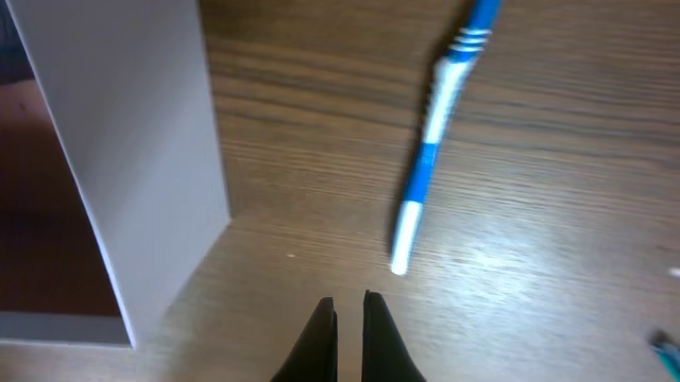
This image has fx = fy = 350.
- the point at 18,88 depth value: 18.1 centimetres
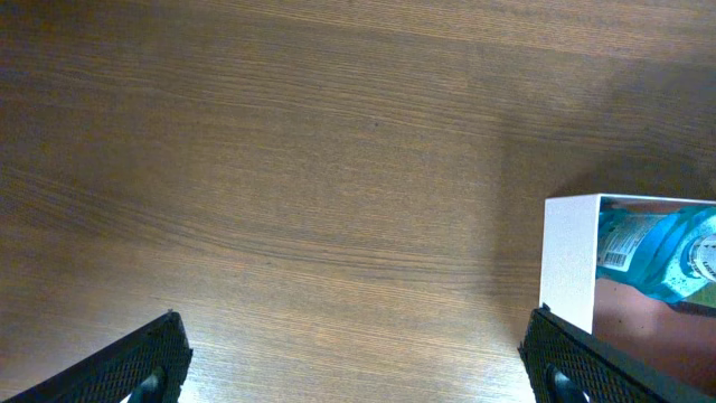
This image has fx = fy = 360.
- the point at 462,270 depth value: 39.0 centimetres
